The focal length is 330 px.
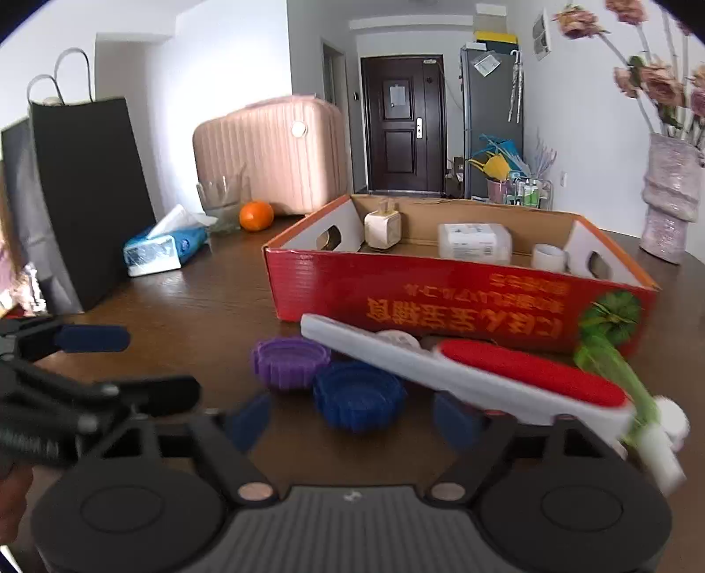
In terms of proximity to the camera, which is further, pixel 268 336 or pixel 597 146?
pixel 597 146

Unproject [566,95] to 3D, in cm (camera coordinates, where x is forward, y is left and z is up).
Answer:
(120.9, -118.1, 123.7)

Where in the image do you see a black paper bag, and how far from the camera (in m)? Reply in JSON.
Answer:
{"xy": [88, 194], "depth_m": 0.341}

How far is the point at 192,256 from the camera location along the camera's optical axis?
48.3 cm

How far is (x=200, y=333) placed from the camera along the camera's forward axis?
0.29 meters

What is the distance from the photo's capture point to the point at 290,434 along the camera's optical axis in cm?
18.6

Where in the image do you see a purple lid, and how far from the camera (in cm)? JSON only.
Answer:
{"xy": [291, 362], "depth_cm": 20.9}

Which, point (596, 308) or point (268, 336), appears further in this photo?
point (268, 336)

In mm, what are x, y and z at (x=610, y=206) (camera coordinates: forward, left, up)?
(959, -1026, 448)

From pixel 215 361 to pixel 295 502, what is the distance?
221 mm

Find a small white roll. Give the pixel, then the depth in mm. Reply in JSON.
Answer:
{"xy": [549, 258], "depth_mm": 336}

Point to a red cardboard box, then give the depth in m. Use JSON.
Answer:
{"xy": [441, 295], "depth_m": 0.231}

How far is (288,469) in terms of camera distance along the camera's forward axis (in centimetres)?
16.5

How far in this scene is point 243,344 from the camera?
0.878 ft

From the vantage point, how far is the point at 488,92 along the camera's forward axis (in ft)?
7.23

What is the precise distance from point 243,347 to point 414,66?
4.89 metres

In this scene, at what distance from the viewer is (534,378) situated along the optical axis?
0.16 metres

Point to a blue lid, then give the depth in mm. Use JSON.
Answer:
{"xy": [359, 399], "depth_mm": 179}

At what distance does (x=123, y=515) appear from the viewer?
4.0cm

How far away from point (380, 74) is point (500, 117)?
7.783ft

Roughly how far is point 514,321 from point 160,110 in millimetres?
3886

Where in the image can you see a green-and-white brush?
[626,388]

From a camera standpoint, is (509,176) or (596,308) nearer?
(596,308)
